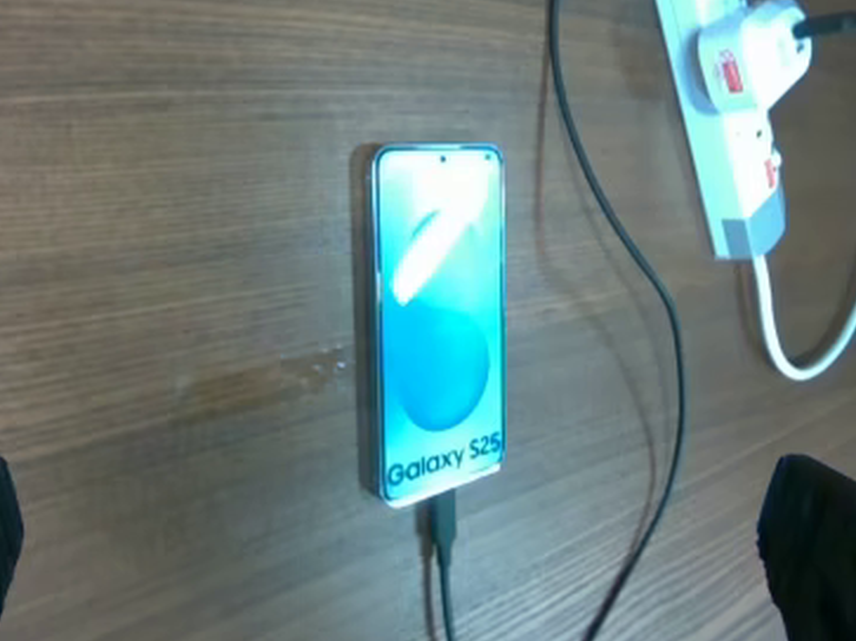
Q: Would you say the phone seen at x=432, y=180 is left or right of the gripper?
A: Pretty sure it's right.
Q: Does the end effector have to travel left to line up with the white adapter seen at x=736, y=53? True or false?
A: false
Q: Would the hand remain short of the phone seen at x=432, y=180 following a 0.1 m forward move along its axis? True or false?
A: true
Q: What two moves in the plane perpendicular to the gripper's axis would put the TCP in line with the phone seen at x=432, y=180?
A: You'd move 1.6 cm to the right and 4.9 cm down.
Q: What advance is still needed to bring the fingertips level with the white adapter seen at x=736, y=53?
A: Approx. 31.8 cm.
